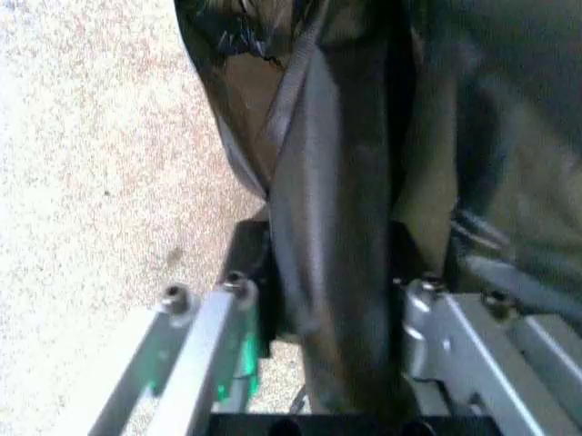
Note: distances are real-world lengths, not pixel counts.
### Could you work out the distance between the spot at pixel (142,286) and the spot at pixel (210,123)?
Approx. 15.9 centimeters.

### How far from the camera would you say the spot at pixel (80,312) is?
Approx. 31.0 centimeters.

### From where this photo was taken, how far away is the spot at pixel (297,372)?
Approx. 33.8 centimeters.

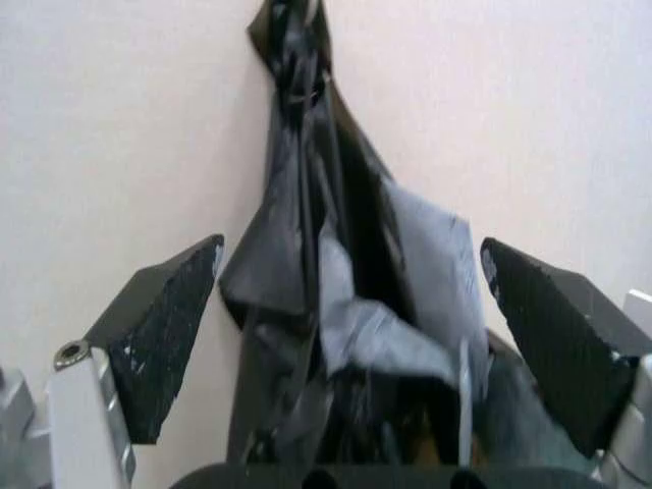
### Could you work out the distance between the spot at pixel (559,393) and the spot at pixel (469,25)?
Approx. 38.7 centimeters.

### How far from the camera would you say the spot at pixel (207,370) is?
Approx. 31.0 centimeters.

### From where this photo was taken, how far away is the spot at pixel (469,25)?
Approx. 38.5 centimeters.

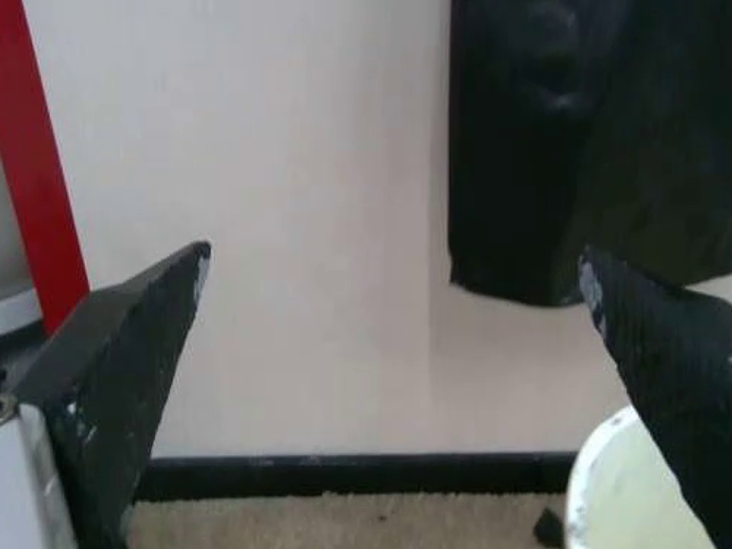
### Could you work out the distance between the garbage bag @ (621,95) and the trash bin @ (621,497)?
Approx. 24.0 centimeters.

### How far from the camera would you say the trash bin @ (621,497) is?
Approx. 39.4 centimeters.

### From where this photo was taken, how far away is the garbage bag @ (621,95)?
Approx. 33.8 centimeters.

